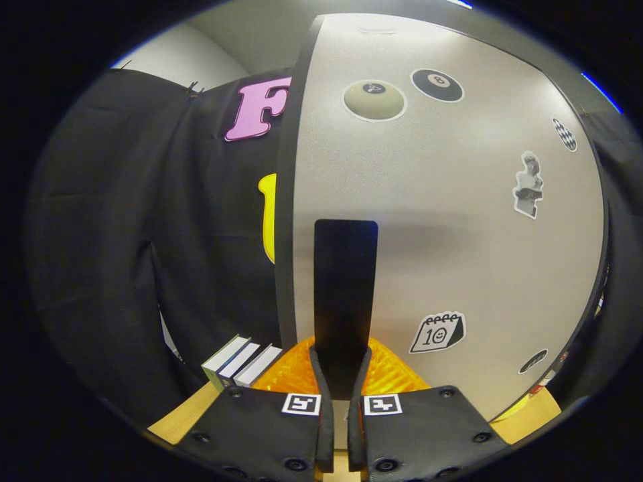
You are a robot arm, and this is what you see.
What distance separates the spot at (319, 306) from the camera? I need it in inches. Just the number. 4.4
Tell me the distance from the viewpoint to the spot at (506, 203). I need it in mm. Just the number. 114
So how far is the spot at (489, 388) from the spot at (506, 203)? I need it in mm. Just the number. 241
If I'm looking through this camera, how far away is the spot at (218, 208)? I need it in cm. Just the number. 68.8
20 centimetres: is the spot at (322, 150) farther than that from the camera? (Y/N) N
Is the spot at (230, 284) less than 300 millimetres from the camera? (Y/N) N
